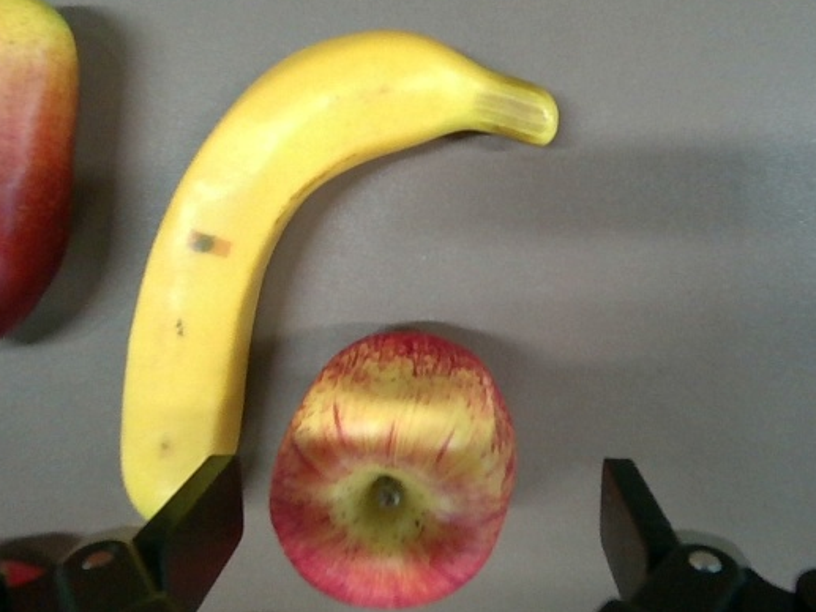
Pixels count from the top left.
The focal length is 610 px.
> As a shutter curtain closes across the frame starting from the right, which is hidden last, the apple or the red-yellow mango?
the red-yellow mango
> Suppose a half-photo thumbnail must exclude the banana. Which half, left or right, should it show?
right
> Because of the red-yellow mango, which side of the frame is the risky lane, left or right?
left
> Should a rope on the banana be pulled leftwards to centre it in the frame?
no
